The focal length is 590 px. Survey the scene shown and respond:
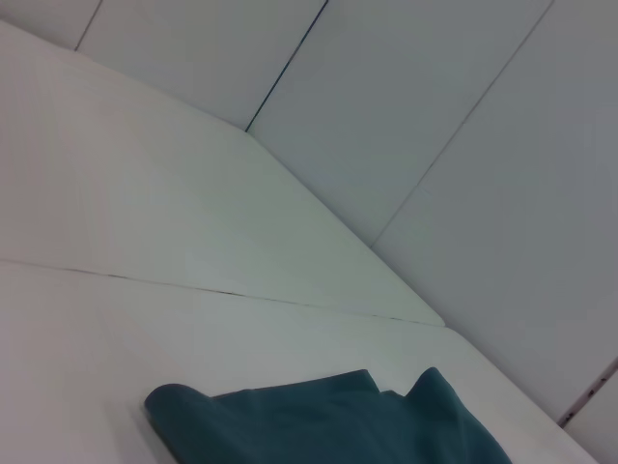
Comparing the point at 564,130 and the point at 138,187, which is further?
the point at 564,130

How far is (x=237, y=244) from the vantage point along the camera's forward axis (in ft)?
2.018

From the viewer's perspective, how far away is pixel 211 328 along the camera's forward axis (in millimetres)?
434

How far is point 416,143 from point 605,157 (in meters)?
0.285

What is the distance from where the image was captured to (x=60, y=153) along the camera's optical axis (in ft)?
1.785

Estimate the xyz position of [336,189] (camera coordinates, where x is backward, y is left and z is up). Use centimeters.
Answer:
(-105.2, -6.0, 8.3)

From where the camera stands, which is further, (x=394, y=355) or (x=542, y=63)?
(x=542, y=63)

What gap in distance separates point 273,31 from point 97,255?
77.7cm

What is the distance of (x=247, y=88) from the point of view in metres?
1.132

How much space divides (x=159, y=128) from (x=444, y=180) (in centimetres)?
43.7

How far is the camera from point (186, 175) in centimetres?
71.3

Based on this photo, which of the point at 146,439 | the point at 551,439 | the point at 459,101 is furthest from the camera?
the point at 459,101

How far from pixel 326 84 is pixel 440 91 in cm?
23.4

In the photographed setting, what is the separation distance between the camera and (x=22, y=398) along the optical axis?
0.274m

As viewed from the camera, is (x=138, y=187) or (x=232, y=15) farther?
(x=232, y=15)

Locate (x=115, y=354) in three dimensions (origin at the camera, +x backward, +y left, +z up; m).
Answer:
(-0.341, 0.108, -0.068)

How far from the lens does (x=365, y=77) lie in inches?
41.06

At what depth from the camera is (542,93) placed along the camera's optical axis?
2.779ft

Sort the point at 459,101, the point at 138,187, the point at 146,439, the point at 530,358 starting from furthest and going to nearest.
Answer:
the point at 459,101 > the point at 530,358 > the point at 138,187 > the point at 146,439

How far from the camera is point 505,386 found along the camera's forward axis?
0.769 metres

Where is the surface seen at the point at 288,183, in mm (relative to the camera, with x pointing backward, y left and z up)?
(-1021, 25, 92)

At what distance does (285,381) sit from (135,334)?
0.392 ft

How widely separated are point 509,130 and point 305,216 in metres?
0.325
